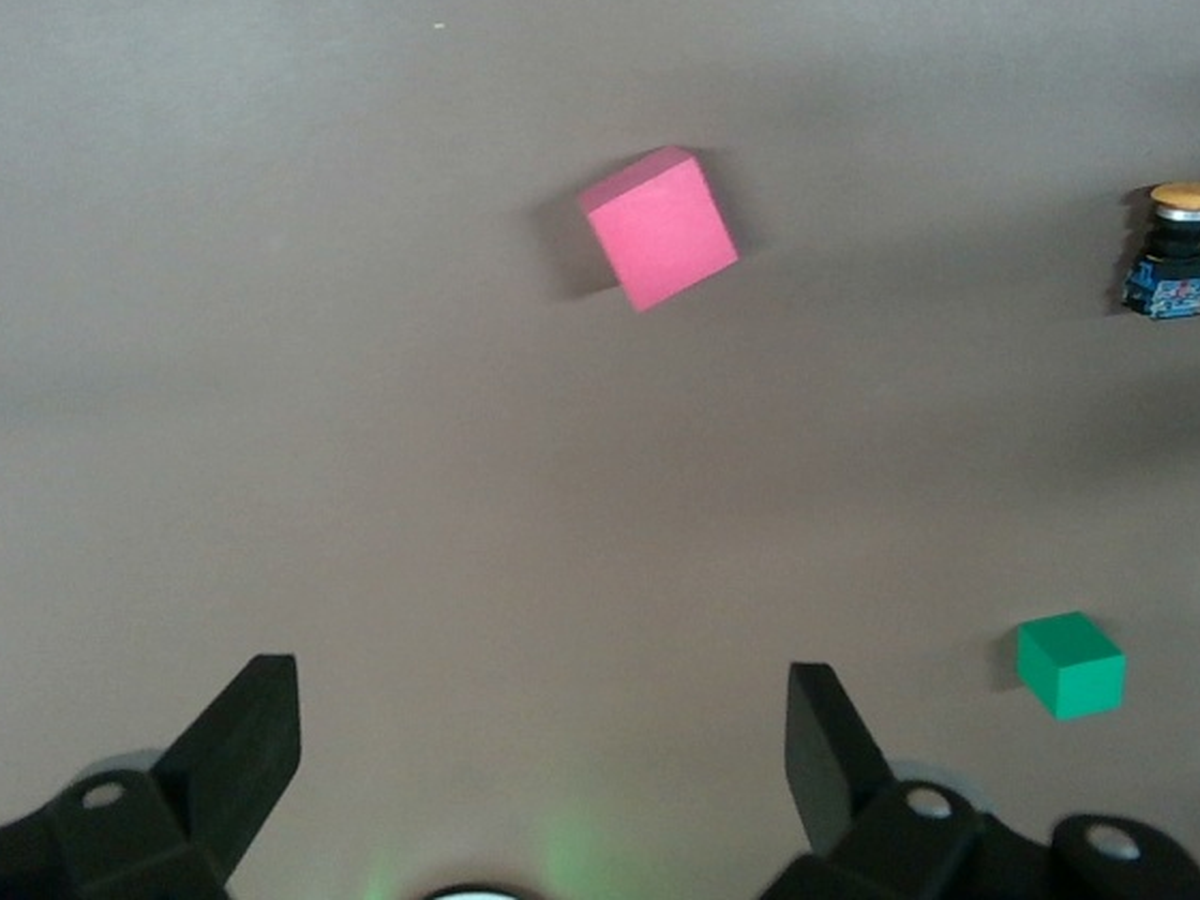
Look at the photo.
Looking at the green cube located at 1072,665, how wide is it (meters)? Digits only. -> 0.071
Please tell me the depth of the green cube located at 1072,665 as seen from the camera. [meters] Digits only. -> 0.579
